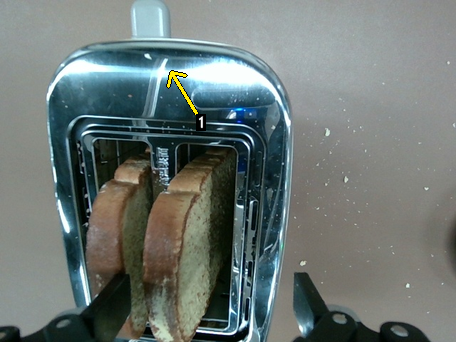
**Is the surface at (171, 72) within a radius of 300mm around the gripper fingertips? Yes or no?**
Yes

